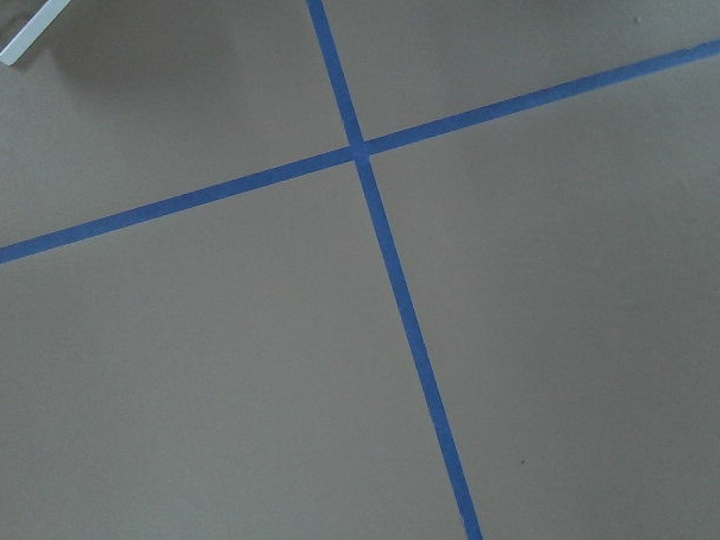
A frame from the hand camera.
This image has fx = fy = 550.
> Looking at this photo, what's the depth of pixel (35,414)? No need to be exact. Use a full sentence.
From the look of it, pixel (35,414) is 38 cm from the camera.
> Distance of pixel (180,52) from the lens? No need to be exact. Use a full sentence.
The depth at pixel (180,52) is 38 cm.
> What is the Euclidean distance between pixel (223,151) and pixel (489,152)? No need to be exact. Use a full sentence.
Taking depth into account, pixel (223,151) and pixel (489,152) are 18 cm apart.
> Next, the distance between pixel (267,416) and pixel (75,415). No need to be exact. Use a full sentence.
In the real scene, pixel (267,416) and pixel (75,415) are separated by 13 cm, point to point.
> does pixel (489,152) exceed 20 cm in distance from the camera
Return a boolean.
true
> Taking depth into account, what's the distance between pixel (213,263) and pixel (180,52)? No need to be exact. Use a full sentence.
From pixel (213,263) to pixel (180,52) it is 15 cm.
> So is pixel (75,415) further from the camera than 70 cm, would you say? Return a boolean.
false
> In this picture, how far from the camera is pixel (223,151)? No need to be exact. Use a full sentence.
Pixel (223,151) sits 38 cm from the camera.
